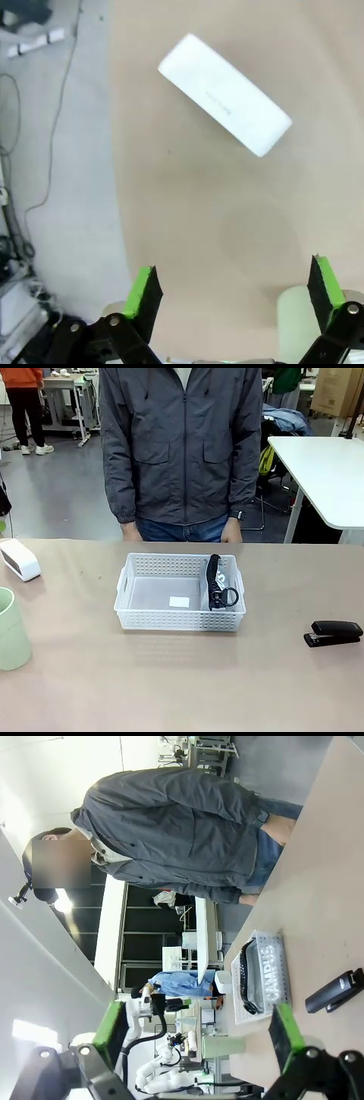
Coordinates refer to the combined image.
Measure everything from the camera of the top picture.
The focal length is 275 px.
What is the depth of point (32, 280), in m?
1.610
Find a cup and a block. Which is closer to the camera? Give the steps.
Cup: at (302, 304), depth: about 32.6 cm
Block: at (224, 95), depth: about 24.1 cm
Compare the depths: 24.1 < 32.6
Closer to the camera: block
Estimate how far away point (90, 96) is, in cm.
125.0
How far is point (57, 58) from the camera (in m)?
1.211
